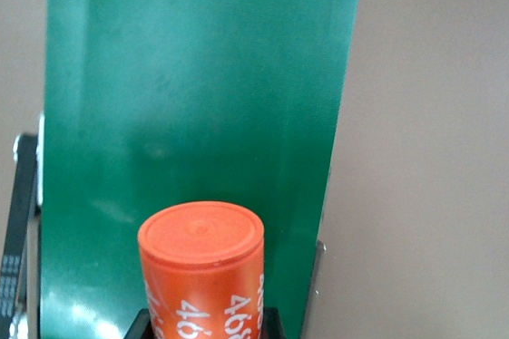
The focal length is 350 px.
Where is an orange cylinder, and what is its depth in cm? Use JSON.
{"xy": [202, 300], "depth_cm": 11.9}
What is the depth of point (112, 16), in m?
0.17
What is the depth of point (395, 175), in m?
0.27
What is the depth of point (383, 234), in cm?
28.1
